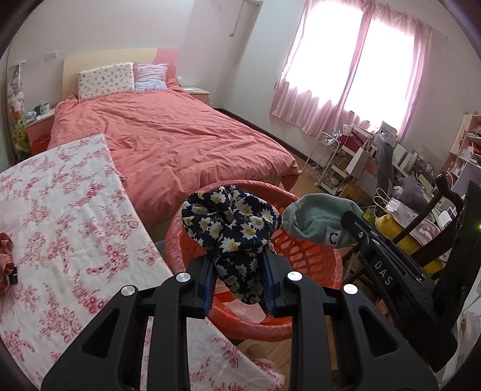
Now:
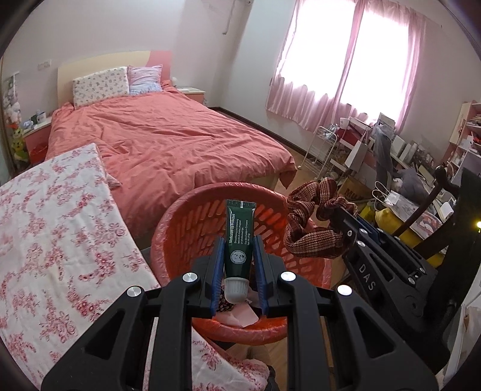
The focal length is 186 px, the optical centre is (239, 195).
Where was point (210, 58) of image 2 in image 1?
[216, 59]
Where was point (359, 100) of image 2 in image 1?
[362, 108]
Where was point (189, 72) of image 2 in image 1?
[194, 72]
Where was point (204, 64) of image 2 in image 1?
[209, 65]
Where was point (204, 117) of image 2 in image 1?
[209, 117]
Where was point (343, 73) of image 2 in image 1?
[348, 80]
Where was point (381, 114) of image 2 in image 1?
[383, 123]
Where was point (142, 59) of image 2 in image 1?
[148, 56]
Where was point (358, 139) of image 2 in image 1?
[360, 146]
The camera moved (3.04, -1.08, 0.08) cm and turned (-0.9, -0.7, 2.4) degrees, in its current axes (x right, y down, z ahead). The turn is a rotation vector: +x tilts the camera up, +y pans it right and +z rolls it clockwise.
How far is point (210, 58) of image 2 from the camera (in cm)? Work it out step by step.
In image 1: (216, 59)
Lens distortion: too large to triangulate
Depth ≈ 233.3 cm
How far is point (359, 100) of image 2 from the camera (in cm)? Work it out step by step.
In image 1: (362, 108)
Lens distortion: too large to triangulate
Depth ≈ 157.5 cm
